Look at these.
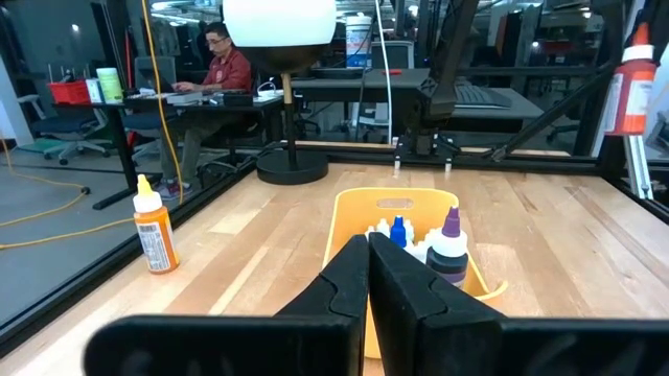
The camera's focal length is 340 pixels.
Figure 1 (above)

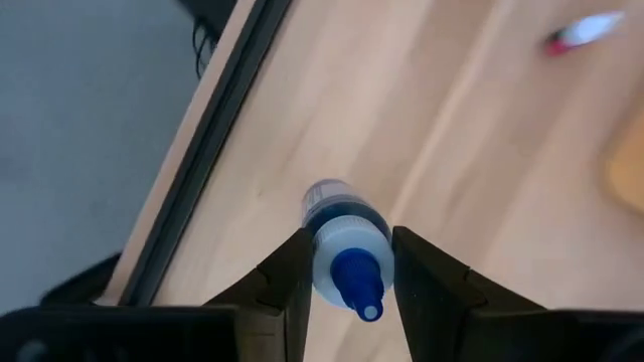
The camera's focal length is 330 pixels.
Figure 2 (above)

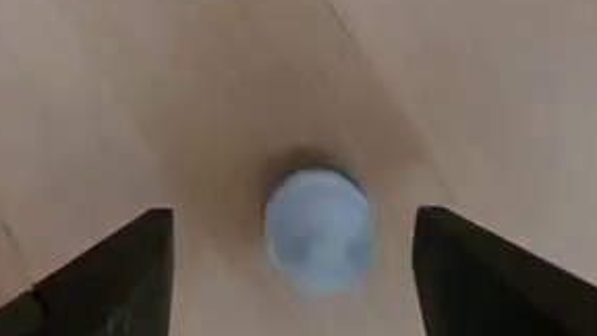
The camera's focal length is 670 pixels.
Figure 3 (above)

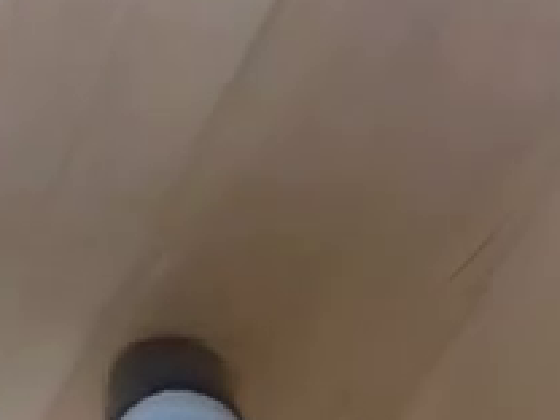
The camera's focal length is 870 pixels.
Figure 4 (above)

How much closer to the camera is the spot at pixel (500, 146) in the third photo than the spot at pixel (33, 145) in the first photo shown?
310 centimeters
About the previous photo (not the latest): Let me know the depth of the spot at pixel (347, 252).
12 centimeters
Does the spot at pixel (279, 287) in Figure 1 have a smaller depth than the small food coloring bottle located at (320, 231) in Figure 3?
no
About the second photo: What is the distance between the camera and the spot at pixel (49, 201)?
91 centimeters
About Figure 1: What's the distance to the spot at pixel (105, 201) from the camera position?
241 centimeters
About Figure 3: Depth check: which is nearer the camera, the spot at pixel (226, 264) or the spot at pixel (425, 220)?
the spot at pixel (425, 220)
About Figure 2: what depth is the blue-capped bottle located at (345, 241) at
10 centimeters
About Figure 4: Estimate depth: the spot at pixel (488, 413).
14 centimeters
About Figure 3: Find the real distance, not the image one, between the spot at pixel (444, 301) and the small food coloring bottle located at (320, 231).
3 centimeters
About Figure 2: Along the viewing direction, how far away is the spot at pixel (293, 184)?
27 centimeters
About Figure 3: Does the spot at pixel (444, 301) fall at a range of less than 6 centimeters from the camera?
no
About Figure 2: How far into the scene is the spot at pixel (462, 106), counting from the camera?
27 centimeters
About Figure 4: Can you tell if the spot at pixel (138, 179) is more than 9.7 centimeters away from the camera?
yes
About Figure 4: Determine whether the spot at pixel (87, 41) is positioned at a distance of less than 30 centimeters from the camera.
yes
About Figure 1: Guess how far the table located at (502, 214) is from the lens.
53 centimeters
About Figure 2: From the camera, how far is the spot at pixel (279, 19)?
25 centimeters
